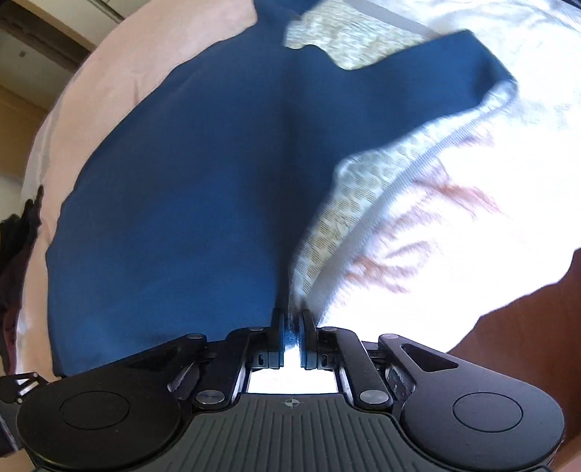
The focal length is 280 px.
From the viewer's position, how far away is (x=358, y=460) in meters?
0.04

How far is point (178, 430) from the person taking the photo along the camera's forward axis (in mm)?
41

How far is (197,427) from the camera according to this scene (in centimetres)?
4.2

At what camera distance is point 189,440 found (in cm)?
3.8

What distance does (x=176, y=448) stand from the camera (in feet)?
0.12

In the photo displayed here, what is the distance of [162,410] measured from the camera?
45mm

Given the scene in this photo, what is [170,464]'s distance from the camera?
3.2 centimetres

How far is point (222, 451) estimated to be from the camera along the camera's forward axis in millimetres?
37
